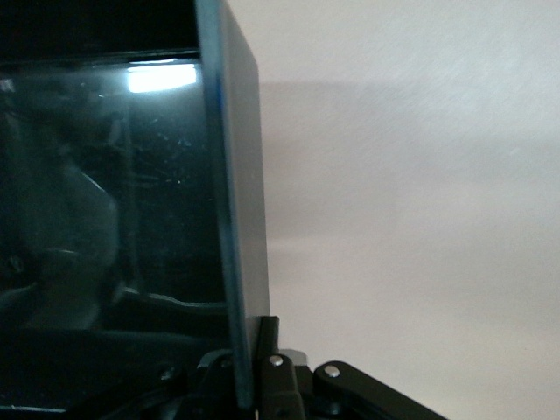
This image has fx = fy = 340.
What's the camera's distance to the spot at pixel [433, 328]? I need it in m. 0.286 m
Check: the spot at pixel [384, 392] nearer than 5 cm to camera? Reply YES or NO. NO
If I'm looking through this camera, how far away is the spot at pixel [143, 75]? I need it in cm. 19.7 cm
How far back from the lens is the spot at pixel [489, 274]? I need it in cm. 27.0 cm
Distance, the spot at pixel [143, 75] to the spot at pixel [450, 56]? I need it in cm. 20.0 cm
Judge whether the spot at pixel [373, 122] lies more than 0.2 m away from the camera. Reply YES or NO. YES
